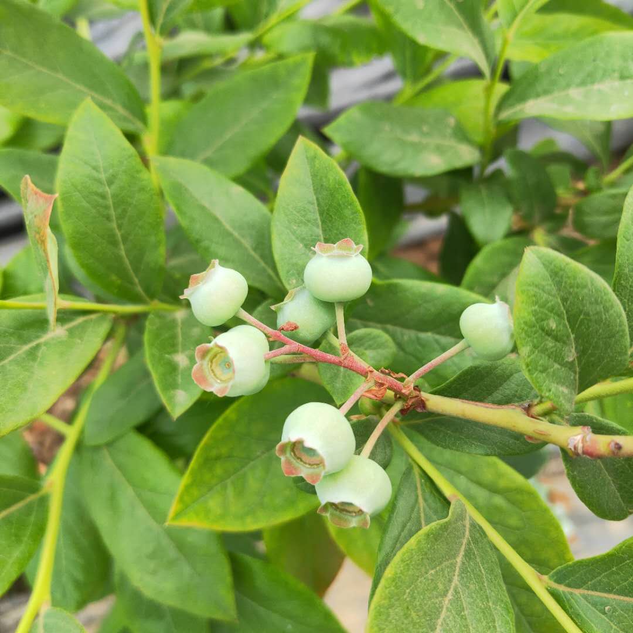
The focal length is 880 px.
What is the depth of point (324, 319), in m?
0.156
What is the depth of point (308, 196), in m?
0.171
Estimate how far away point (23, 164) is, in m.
0.207
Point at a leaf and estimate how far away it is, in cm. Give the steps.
Position in the image: (110, 208)
Edges: (80, 106), (136, 300)
Apparent span = sqrt((136 - 80)**2 + (300 - 106)**2) = 202 px
Physical span ~ 4.2 cm
Depth = focal length * physical span / apparent span = 880 * 4.2 / 202 = 18.3 cm
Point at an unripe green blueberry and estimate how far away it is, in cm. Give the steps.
Position in the image: (315, 442)
Edges: (288, 476), (340, 411)
Apparent span = sqrt((340 - 288)**2 + (476 - 411)**2) = 83 px
Physical span ~ 1.3 cm
Depth = focal length * physical span / apparent span = 880 * 1.3 / 83 = 13.8 cm
